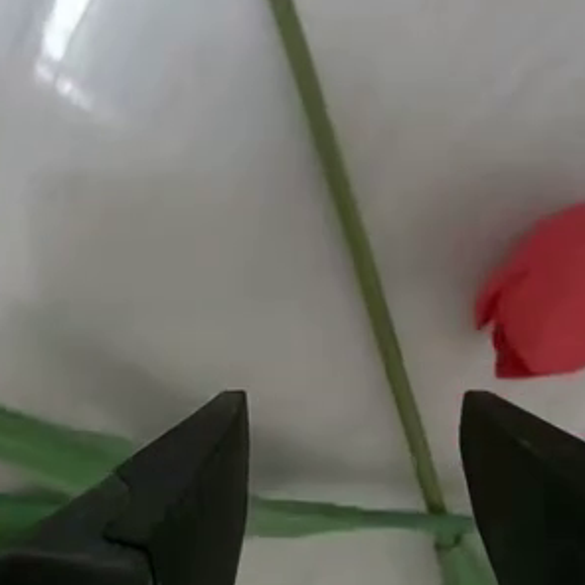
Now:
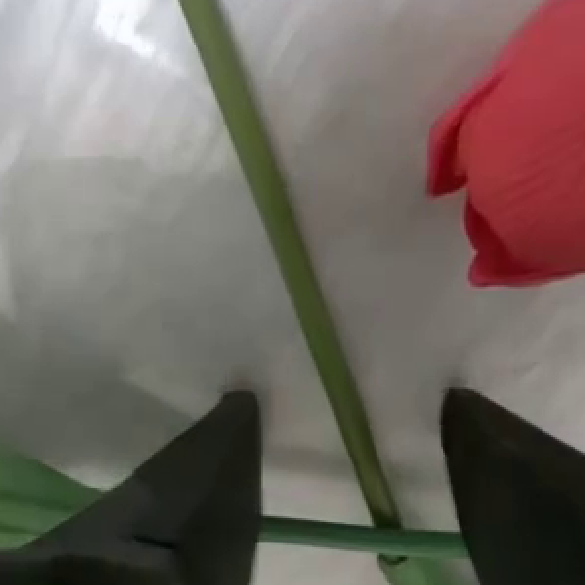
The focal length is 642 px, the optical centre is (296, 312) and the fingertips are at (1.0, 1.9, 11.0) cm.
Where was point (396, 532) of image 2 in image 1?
[445, 517]
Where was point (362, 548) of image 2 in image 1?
[422, 531]
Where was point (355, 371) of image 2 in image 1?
[417, 413]
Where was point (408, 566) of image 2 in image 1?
[459, 547]
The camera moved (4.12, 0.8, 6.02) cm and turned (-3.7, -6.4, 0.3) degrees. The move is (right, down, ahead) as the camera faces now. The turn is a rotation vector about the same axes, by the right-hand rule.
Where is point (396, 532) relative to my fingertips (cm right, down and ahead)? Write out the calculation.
In image 1: (445, 517)
Lens distortion: small
Without the rotation = (445, 517) rotated by (3.7, 6.4, -0.3) degrees = (520, 477)
Shift in x = 520 − 396 = 124 px
Pixels from centre = 520 − 296 = 224 px
Depth = (focal length × move right − pixels from centre × move ahead) ÷ shift = (642 × 4.12 − 224 × 6.02) ÷ 124 = (2645.04 − 1348.48) ÷ 124 = 1296.56 ÷ 124 = 10.5 cm
Right of the camera = (x − centre x) × depth ÷ focal length = (396 − 296) × 10.5 ÷ 642 = 1.6 cm
Down from the camera = (y − centre y) × depth ÷ focal length = (532 − 312) × 10.5 ÷ 642 = 3.6 cm
From the fingertips = (right, down, depth) − fingertips = (1.6, 3.6, 10.5) − (1.0, 1.9, 11.0) = (0.6, 1.7, -0.5) cm
Is that point where the fingertips would close? maybe
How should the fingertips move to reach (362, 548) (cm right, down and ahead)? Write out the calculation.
In image 1: (422, 531)
Lens distortion: small
Without the rotation = (422, 531) rotated by (3.7, 6.4, -0.3) degrees = (496, 490)
Shift in x = 496 − 362 = 134 px
Pixels from centre = 496 − 296 = 200 px
Depth = (focal length × move right − pixels from centre × move ahead) ÷ shift = (642 × 4.12 − 200 × 6.02) ÷ 134 = (2645.04 − 1204) ÷ 134 = 1441.04 ÷ 134 = 10.8 cm
Right of the camera = (x − centre x) × depth ÷ focal length = (362 − 296) × 10.8 ÷ 642 = 1.1 cm
Down from the camera = (y − centre y) × depth ÷ focal length = (548 − 312) × 10.8 ÷ 642 = 4.0 cm
From the fingertips = (right, down, depth) − fingertips = (1.1, 4.0, 10.8) − (1.0, 1.9, 11.0) = (0.1, 2.1, -0.2) cm
Is that point where the fingertips would close? no
